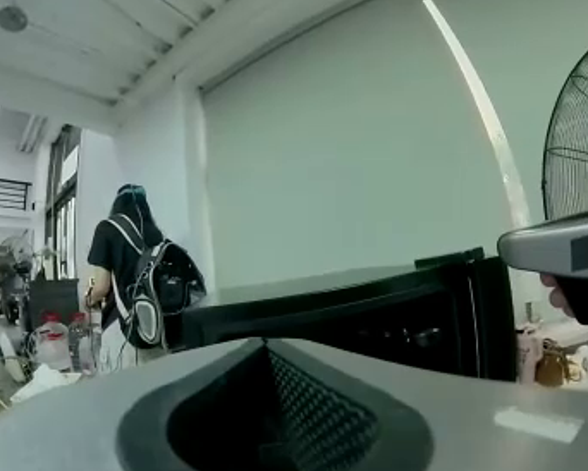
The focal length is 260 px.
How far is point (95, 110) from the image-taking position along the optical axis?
2010 mm

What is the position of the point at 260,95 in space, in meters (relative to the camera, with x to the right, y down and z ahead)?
(-0.214, -0.967, 1.628)

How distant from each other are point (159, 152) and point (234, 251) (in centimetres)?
104.3

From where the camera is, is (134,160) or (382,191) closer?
(382,191)

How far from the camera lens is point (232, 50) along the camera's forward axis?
158.9 centimetres

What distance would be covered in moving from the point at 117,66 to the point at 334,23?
1859mm

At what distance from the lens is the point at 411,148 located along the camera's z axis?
4.015 feet

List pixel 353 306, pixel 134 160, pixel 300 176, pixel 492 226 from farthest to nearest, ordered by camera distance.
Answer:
pixel 134 160
pixel 300 176
pixel 492 226
pixel 353 306

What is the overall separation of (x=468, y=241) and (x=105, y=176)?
3.159 m

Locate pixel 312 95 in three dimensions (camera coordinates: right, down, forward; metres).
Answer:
(0.127, -0.851, 1.460)

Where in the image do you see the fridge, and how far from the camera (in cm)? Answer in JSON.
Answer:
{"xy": [392, 305], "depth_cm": 32.1}

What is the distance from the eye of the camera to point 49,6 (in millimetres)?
880

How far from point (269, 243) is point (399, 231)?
748 millimetres

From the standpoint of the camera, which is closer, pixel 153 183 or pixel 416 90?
pixel 416 90

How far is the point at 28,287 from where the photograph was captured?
1.612 m

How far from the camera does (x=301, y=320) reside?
0.959 ft

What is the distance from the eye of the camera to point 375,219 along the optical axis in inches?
51.62

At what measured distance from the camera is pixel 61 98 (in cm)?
168.0
